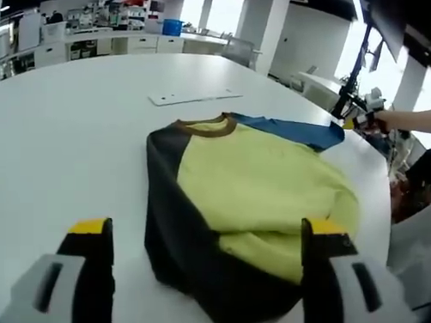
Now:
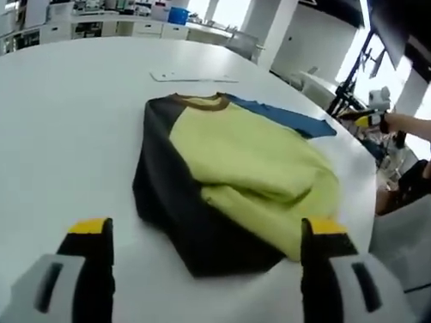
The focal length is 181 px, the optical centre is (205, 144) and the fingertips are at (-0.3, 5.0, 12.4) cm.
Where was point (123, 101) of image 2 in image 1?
[124, 132]
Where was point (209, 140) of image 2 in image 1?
[221, 175]
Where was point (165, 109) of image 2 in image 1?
[169, 143]
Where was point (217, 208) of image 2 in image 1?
[238, 257]
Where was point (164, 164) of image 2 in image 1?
[175, 214]
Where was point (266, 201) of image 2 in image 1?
[286, 239]
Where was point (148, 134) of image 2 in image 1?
[153, 178]
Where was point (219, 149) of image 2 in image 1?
[232, 184]
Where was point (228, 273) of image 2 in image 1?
[253, 322]
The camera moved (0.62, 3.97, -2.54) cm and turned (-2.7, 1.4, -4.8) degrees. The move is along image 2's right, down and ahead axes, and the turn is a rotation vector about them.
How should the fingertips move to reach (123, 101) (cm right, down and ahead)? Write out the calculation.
Match in image 1: (124, 132)
Lens distortion: too large to triangulate
Estimated depth ≈ 30.6 cm
Right of the camera ≈ -15.3 cm
Down from the camera ≈ -7.9 cm
From the fingertips = (right, down, depth) - fingertips = (-15.3, -7.9, 30.6) - (-0.3, 5.0, 12.4) = (-15.0, -12.9, 18.2) cm
If I closed now, would that point be between the fingertips? no
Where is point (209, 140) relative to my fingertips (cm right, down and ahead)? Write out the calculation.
Match in image 1: (221, 175)
Lens distortion: small
With the camera's turn undone = (221, 175) rotated by (2.7, -1.4, 4.8) degrees = (214, 167)
Shift in y = 167 - 140 = 27 px
Pixels from centre = 167 - 144 = 23 px
Depth = (focal length · move down - pixels from centre · move ahead) / shift = (181 · 3.97 - 23 · (-2.54)) / 27 = (718.57 - (-58.42)) / 27 = 776.99 / 27 = 28.8 cm
Right of the camera = (x - centre x) · depth / focal length = (209 - 205) · 28.8 / 181 = 0.6 cm
Down from the camera = (y - centre y) · depth / focal length = (140 - 144) · 28.8 / 181 = -0.6 cm
From the fingertips = (right, down, depth) - fingertips = (0.6, -0.6, 28.8) - (-0.3, 5.0, 12.4) = (0.9, -5.6, 16.4) cm
If I closed now, would that point be between the fingertips? no
